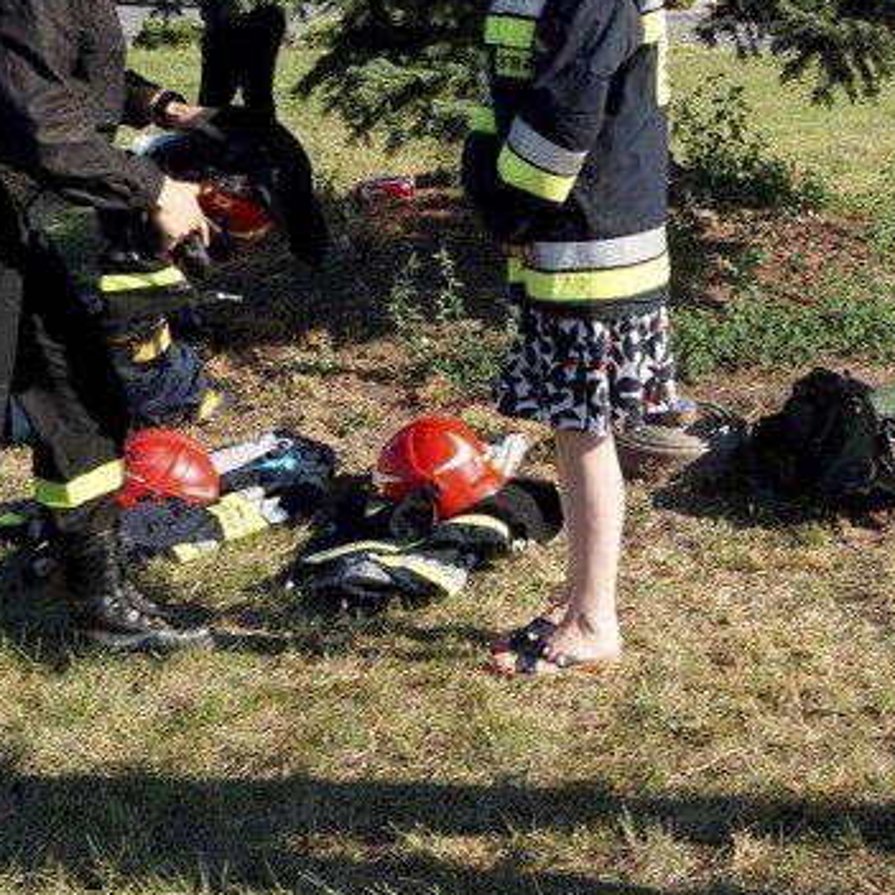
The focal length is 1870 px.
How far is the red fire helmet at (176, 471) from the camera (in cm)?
541.8
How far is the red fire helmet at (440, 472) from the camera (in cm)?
516.4
